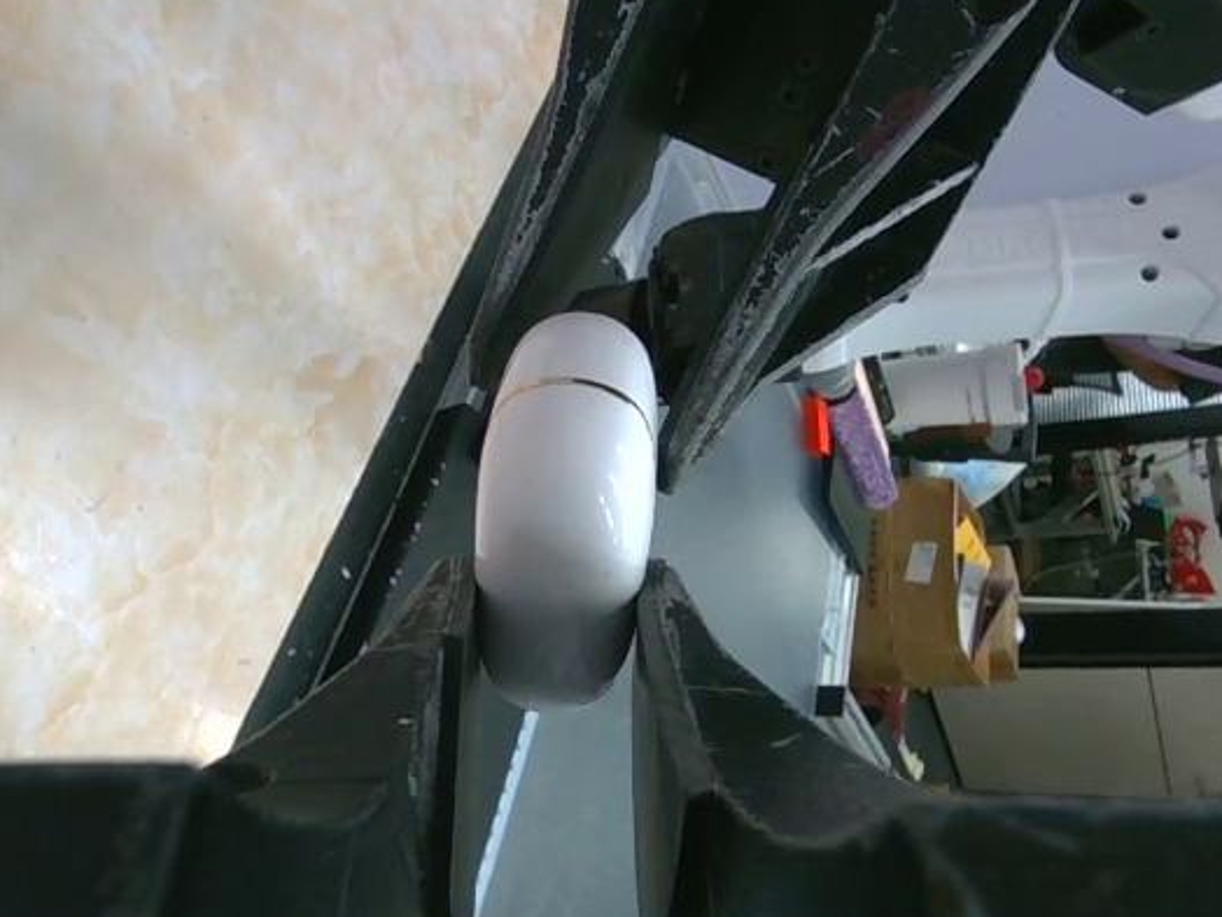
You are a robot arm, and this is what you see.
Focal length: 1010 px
A gripper closing on the small white pod needs an opening of about 0.9 inches.
The small white pod sits 4.8 inches from the camera.
The estimate for the length of the small white pod is 2.0 inches.
